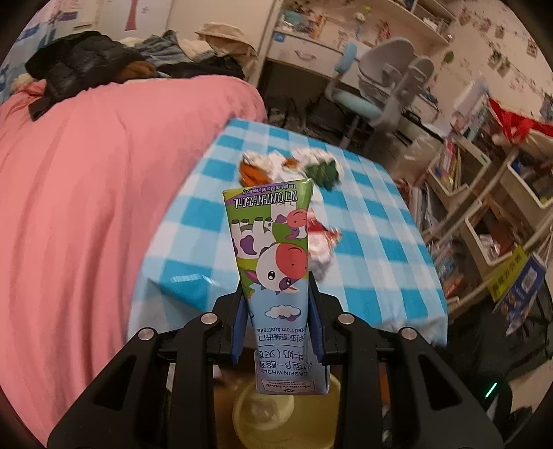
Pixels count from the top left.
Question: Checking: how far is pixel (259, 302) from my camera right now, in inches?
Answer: About 3.8 in.

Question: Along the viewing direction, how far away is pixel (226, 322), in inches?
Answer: 3.0 in, roughly.

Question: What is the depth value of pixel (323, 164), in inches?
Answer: Looks like 16.1 in.

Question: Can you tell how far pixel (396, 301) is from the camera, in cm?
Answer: About 26.7 cm.

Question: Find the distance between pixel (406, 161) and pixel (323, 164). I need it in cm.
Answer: About 85.0 cm.

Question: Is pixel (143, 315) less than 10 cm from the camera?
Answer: No.

